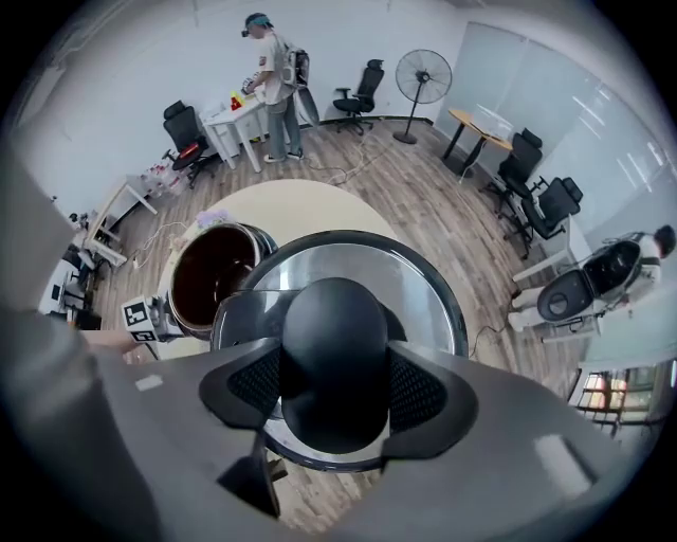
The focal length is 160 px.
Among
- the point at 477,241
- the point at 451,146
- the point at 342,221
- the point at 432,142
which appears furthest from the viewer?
the point at 432,142

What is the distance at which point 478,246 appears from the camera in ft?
4.663

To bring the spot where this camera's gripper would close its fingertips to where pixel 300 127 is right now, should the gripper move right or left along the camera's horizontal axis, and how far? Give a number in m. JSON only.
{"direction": "left", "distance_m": 0.635}

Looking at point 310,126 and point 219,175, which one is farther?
point 310,126

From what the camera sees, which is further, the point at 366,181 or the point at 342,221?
the point at 366,181

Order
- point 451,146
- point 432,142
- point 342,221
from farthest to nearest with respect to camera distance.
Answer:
point 432,142 → point 451,146 → point 342,221

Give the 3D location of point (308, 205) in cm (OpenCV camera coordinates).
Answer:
(-11.3, -23.7, 60.8)

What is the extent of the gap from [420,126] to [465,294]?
3.515m

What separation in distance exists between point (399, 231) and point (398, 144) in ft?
5.830

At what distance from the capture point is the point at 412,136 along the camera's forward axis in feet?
7.269

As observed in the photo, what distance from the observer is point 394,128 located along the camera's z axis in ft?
7.732

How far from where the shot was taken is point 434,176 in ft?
5.973

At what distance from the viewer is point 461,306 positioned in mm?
1190

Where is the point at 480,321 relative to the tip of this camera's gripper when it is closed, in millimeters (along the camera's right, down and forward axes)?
(1332, 461, 1027)

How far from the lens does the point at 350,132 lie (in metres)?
2.224

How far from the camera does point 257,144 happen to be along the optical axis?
218.6 centimetres

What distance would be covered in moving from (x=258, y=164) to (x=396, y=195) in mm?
1787

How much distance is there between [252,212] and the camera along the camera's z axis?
61.1cm

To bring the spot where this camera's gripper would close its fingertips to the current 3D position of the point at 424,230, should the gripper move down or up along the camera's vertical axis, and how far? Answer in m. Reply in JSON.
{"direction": "up", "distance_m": 0.409}

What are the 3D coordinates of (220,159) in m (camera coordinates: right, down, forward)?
(-2.013, -1.840, 2.097)

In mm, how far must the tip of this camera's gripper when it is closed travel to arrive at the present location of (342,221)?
513

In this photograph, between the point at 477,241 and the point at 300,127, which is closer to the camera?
the point at 477,241

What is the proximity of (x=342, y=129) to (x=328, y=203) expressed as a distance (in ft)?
8.803

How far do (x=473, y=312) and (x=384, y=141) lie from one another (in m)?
2.648

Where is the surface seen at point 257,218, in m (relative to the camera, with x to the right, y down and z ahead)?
(-0.321, -0.190, 0.596)

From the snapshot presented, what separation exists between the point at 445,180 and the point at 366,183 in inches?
47.01

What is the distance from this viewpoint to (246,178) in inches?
71.78
